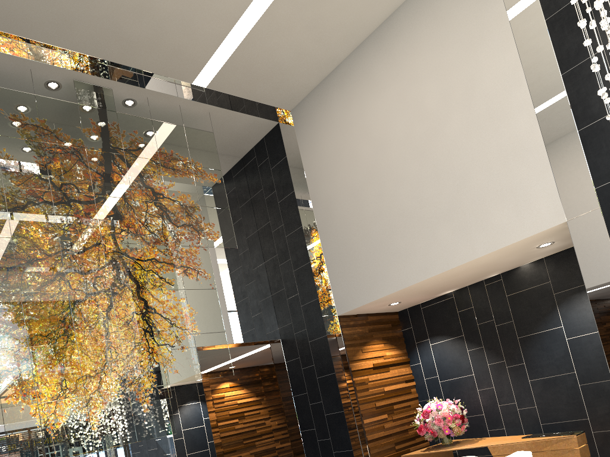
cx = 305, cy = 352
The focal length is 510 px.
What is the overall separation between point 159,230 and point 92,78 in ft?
6.25

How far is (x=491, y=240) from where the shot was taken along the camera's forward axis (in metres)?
5.38

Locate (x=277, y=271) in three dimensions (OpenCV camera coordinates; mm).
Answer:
(-429, -1280, 8139)

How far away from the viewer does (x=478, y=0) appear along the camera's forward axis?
17.2ft

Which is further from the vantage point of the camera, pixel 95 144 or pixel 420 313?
pixel 420 313

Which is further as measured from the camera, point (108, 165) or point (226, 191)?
point (226, 191)

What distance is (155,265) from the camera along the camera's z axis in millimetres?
6117

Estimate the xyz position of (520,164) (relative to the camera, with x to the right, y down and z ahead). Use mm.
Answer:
(2131, -1850, 5069)

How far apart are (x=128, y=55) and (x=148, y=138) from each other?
93 cm

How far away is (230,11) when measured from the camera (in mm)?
5518

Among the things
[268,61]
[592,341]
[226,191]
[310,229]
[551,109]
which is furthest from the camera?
[226,191]

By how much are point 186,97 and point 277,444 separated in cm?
710

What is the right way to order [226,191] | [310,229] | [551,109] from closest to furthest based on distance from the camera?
[551,109]
[310,229]
[226,191]

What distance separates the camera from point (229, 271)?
7.90m

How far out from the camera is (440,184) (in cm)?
577

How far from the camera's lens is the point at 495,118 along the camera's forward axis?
522cm

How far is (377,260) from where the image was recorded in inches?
259

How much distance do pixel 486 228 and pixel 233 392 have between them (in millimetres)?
6810

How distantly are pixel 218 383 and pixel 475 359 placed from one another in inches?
218

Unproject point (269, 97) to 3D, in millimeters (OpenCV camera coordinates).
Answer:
(-493, -3536, 7146)

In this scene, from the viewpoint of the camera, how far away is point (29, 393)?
496 cm

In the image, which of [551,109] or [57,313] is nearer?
[551,109]

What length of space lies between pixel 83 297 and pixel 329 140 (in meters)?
3.87
